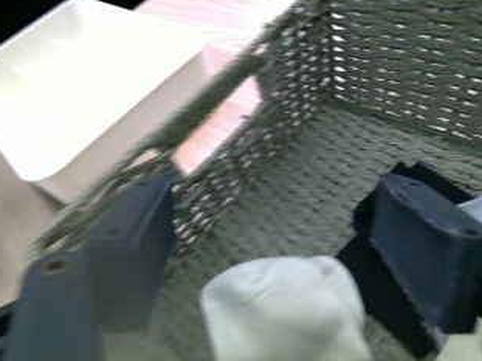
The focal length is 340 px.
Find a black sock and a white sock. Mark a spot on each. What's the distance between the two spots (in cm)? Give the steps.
Black sock: pixel (374, 287), depth ~ 21.1 cm
White sock: pixel (281, 307), depth ~ 19.1 cm
Offset across the image ~ 6.1 cm
Depth offset = 21.1 - 19.1 = 2.0 cm
Total distance = sqrt(offset across the image**2 + depth offset**2) = sqrt(6.1**2 + 2.0**2) = 6.4 cm
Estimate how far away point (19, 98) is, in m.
0.448
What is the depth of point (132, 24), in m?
0.397
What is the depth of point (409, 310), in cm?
20.0
